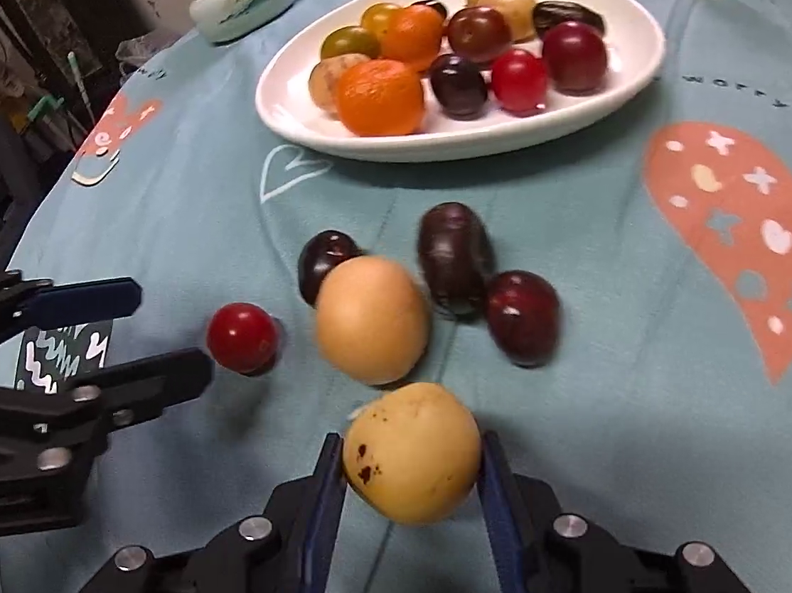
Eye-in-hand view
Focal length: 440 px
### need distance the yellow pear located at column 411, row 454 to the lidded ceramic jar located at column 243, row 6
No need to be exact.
50 cm

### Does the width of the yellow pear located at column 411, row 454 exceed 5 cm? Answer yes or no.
no

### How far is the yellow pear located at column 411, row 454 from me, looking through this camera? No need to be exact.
10 cm

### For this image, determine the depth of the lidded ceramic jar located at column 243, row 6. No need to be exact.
35 cm

